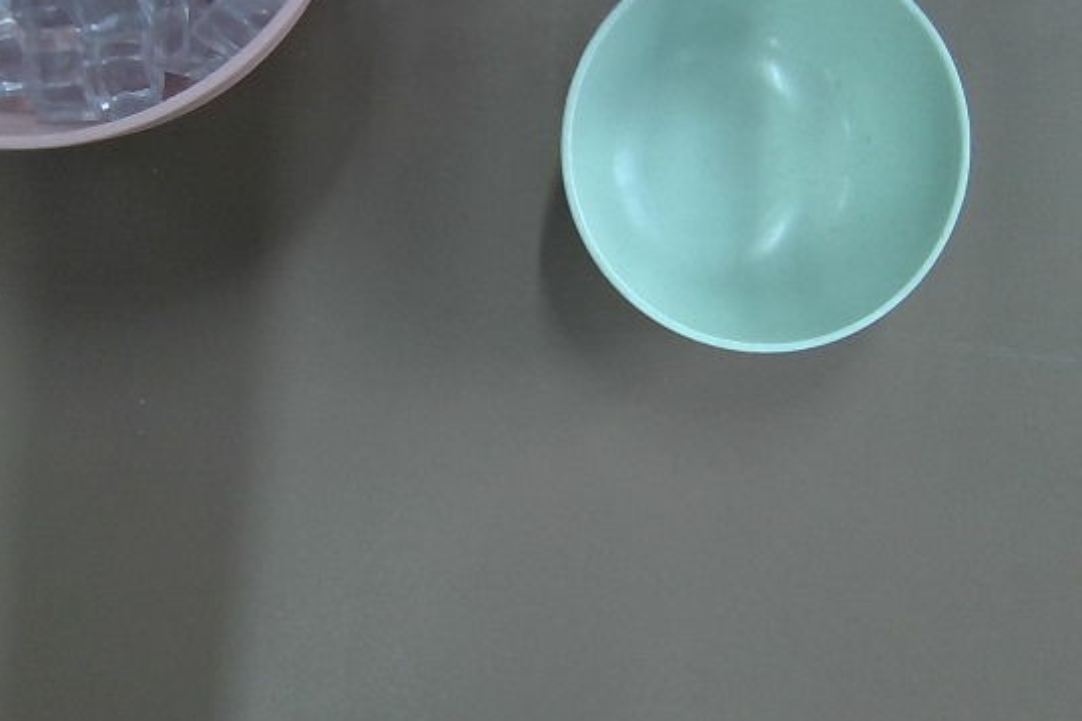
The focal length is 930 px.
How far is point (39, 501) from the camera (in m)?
0.35
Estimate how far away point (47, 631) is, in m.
0.35
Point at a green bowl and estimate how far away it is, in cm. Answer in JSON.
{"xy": [767, 145], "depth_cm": 35.3}
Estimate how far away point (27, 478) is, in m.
0.35
